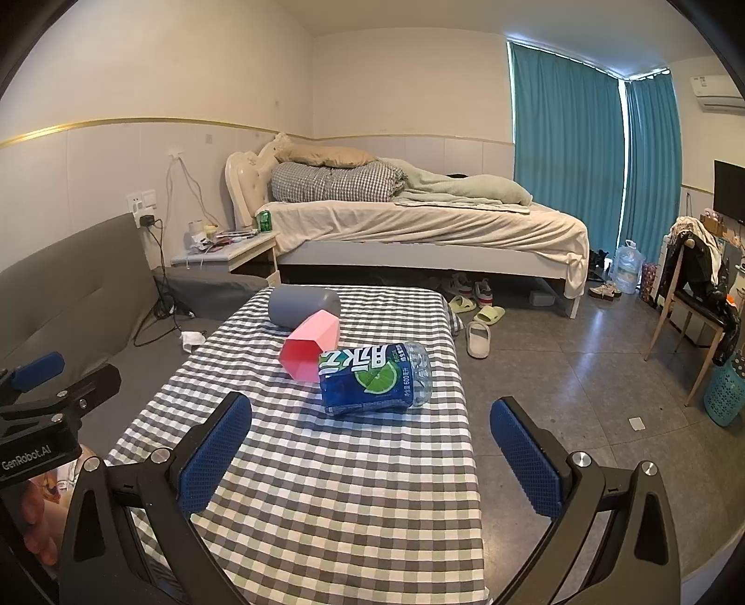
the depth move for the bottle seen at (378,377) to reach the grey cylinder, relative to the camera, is farther
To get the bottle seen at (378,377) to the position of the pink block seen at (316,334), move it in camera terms 7.2 cm left, 3.5 cm up and 6.7 cm forward.
